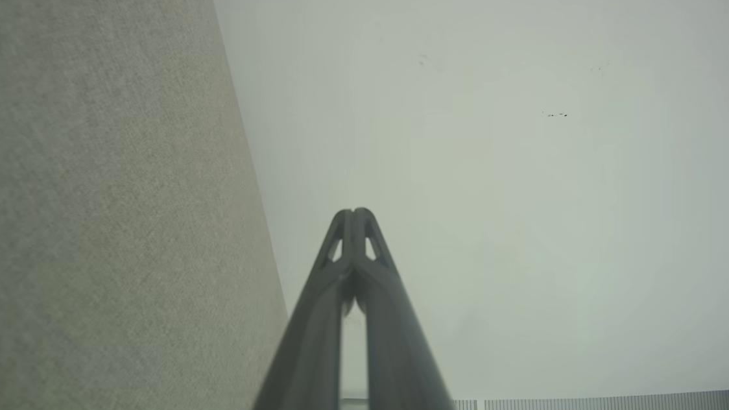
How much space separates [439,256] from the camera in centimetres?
75.1

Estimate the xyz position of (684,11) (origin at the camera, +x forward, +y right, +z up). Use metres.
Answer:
(0.441, 0.491, 0.297)

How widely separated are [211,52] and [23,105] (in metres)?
0.17

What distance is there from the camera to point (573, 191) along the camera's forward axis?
63.4 cm

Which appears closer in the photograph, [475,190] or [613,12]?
[613,12]

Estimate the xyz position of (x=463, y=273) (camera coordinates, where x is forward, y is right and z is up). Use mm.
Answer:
(767, 238, -165)

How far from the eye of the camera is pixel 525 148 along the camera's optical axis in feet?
1.93

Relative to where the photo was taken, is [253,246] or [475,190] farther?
[475,190]

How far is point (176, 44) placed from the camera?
0.22 meters

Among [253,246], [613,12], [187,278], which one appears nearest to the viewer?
[187,278]

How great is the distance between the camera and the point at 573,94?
527 mm

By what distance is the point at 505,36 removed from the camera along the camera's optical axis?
48.1 cm

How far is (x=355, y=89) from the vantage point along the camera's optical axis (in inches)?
21.02

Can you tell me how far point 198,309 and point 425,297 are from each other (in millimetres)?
669

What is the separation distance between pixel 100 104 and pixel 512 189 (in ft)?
2.13

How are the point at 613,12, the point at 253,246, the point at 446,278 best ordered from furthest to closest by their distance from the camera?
the point at 446,278 > the point at 613,12 > the point at 253,246

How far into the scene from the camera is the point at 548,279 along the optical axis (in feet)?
2.48

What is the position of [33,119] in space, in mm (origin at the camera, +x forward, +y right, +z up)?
(124, -137, 35)

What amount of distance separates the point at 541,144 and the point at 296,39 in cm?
47.2

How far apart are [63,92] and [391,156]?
507 mm

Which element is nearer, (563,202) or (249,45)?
(249,45)

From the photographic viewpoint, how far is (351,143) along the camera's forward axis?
591 millimetres

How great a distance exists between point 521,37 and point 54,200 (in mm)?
579
